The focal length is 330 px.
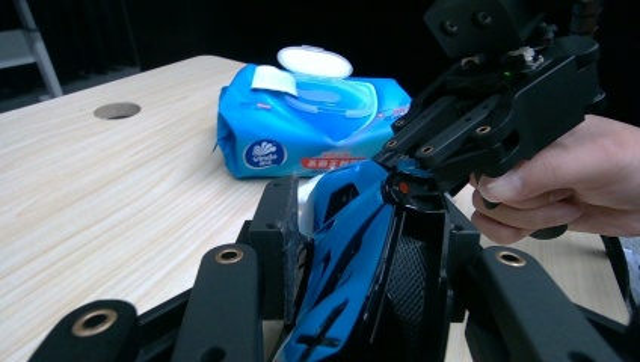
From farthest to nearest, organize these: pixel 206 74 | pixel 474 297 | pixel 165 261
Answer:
1. pixel 206 74
2. pixel 165 261
3. pixel 474 297

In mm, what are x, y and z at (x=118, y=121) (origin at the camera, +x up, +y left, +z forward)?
(67, 226, 366)

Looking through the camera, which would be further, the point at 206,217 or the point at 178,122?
the point at 178,122

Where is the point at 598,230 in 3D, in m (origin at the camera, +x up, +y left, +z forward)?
(-0.027, -0.155, 0.180)

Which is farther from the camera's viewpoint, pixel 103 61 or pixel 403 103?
pixel 103 61

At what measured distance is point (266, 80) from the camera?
30.5cm

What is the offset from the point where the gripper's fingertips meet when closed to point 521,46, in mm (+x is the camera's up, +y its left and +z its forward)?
(66, -77, 27)

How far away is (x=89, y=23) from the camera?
6.005ft

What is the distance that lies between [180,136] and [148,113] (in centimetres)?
7.1

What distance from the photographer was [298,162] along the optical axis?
28.8 centimetres

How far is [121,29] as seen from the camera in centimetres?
199.4

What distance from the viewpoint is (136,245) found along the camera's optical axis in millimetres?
230

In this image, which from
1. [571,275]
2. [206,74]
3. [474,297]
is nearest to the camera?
[474,297]

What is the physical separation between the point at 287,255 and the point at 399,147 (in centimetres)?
9.1

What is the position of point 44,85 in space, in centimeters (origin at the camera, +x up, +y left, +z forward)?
(49.1, 140.7, 166.0)

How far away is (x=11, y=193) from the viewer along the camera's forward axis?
0.258 meters

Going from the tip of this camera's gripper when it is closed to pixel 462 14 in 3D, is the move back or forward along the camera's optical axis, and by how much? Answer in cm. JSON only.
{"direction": "forward", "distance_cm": 2.9}

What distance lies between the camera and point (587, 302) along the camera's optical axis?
0.746 feet

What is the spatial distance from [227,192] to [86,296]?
0.405 feet

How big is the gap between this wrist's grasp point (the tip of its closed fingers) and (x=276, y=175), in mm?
193

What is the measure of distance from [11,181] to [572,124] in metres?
0.387

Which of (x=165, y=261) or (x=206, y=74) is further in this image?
(x=206, y=74)

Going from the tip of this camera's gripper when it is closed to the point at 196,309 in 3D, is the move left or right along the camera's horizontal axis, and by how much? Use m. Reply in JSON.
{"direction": "left", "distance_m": 0.030}

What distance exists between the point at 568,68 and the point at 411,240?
0.115 m

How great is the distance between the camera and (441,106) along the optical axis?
16.2 cm

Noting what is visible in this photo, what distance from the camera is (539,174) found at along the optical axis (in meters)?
0.140

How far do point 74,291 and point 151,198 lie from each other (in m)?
0.091
